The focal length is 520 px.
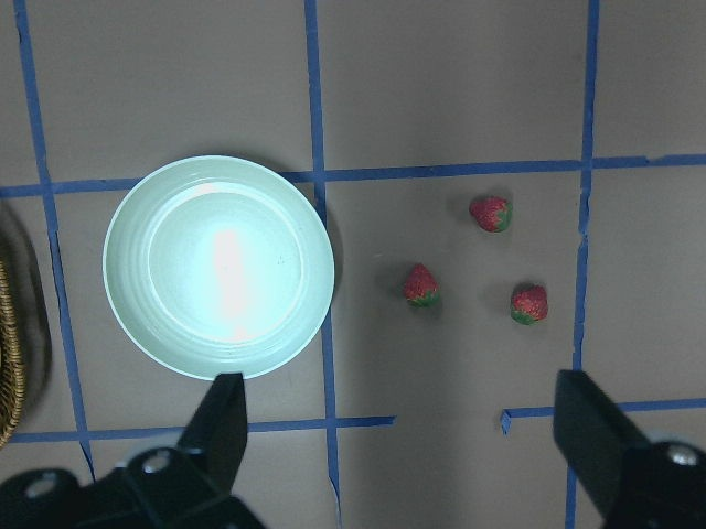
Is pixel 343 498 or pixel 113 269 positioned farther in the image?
pixel 343 498

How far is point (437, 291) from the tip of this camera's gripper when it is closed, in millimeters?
301

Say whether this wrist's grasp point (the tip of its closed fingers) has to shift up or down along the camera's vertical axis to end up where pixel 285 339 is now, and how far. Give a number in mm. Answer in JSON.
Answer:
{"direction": "down", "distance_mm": 32}

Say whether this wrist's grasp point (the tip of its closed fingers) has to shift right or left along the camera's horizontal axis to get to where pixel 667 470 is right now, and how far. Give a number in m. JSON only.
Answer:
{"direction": "right", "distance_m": 0.046}

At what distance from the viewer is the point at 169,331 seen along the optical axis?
1.519ft

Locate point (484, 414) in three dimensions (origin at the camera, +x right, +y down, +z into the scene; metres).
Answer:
(0.120, 0.149, 0.503)

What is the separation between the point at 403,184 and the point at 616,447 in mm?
361

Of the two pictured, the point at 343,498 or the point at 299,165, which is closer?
the point at 299,165

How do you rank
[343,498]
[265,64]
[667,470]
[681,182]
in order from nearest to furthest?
[667,470], [265,64], [681,182], [343,498]

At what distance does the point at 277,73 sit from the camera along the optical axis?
1.419 ft

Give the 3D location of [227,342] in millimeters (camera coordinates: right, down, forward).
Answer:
(-122, 73, 471)

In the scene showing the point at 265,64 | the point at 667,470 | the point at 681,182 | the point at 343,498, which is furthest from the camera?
the point at 343,498

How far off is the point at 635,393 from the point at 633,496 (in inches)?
19.15

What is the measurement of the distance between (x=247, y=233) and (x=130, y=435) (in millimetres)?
232

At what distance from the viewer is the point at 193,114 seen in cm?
43.7

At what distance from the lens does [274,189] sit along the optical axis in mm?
435

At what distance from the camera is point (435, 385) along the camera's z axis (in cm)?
49.5

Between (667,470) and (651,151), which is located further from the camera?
(651,151)

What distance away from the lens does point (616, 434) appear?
112 mm

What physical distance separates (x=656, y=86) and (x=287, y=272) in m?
0.360

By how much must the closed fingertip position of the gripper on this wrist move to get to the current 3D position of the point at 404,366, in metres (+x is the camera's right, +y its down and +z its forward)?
(0.029, 0.060, 0.330)

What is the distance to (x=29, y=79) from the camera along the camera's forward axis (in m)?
0.427

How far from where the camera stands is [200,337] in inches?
18.45

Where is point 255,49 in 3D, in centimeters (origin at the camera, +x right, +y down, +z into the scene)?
(-8.8, -17.7, 42.8)

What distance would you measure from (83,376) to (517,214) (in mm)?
428

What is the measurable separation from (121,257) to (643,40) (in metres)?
0.482

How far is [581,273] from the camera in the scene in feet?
1.566
